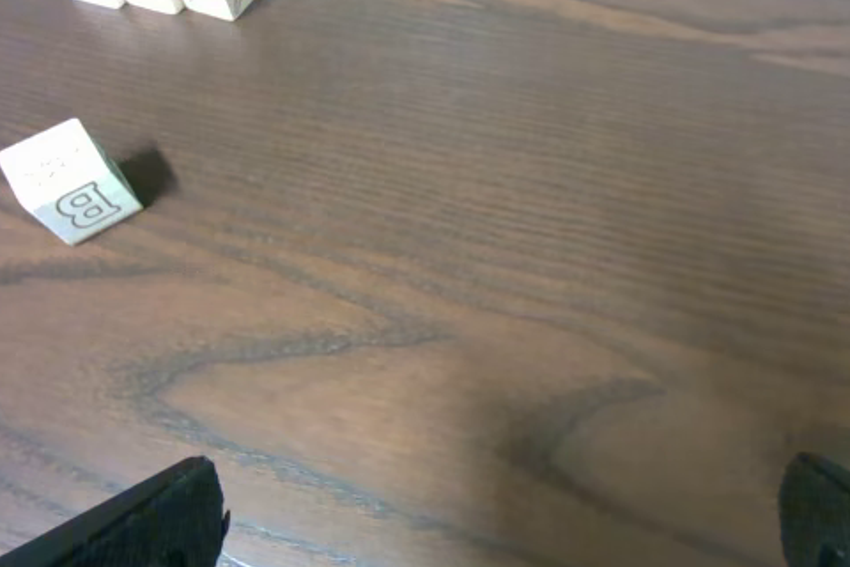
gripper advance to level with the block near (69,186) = 13 centimetres
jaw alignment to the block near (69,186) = left: 16 centimetres / up: 2 centimetres
